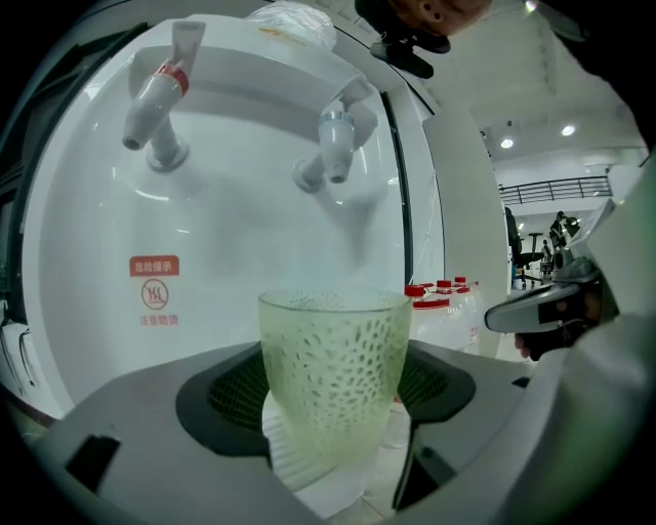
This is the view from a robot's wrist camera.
Could you estimate how far the spot at (x=396, y=138) is from the camera? Measure in mm. Roughly 1189 mm.
Could you estimate how far the spot at (x=470, y=298) is from the camera? Measure in mm. Roughly 640 mm.
Could you estimate how far the spot at (x=414, y=151) is from the camera? Measure in mm. Roughly 1071 mm.
Could you estimate how far the spot at (x=423, y=155) is from the camera? Measure in mm. Roughly 1007 mm.
Could you estimate how far the spot at (x=466, y=276) is from the camera? Measure in mm. Roughly 810 mm.
Could you estimate how far the spot at (x=466, y=214) is from the camera? Measure in mm. Roughly 800 mm.
What is the Euclidean distance between the spot at (x=423, y=155) and the spot at (x=466, y=276)? Measure in mm. Roughly 1004 mm.
